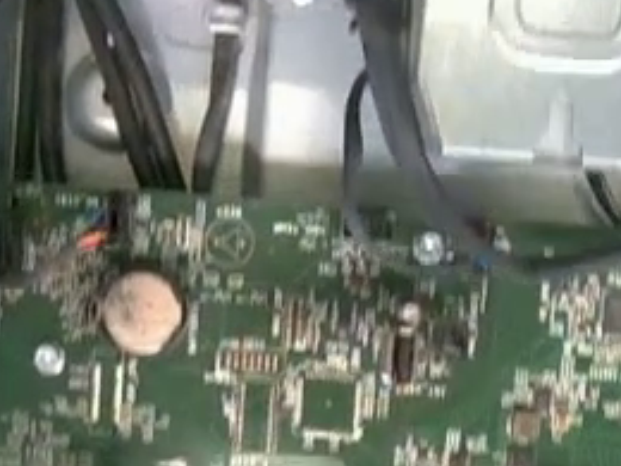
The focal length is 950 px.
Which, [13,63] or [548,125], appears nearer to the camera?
[548,125]

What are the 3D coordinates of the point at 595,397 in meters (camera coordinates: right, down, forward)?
(0.075, 0.043, 0.246)

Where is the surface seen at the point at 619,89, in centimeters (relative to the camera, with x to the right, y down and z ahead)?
(5.2, -2.4, 16.0)

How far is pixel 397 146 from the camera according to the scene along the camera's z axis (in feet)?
0.568

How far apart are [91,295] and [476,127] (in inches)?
4.78

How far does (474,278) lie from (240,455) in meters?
0.076

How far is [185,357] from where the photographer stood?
0.244 m

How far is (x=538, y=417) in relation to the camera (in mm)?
244

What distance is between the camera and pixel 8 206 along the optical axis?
0.242m

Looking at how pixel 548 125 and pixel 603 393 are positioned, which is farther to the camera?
pixel 603 393

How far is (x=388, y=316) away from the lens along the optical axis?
9.61 inches

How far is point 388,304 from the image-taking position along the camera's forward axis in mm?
244

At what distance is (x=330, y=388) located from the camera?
0.244 m

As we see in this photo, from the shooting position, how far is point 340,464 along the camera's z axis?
24.5cm

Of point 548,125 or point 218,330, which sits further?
point 218,330

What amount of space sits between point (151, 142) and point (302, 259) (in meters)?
0.051

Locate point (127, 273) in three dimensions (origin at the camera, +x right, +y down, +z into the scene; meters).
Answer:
(-0.046, 0.010, 0.238)

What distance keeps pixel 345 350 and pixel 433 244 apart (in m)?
0.035

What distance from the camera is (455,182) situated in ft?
0.840

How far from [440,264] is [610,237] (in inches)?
1.74

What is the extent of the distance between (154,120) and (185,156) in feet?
0.044
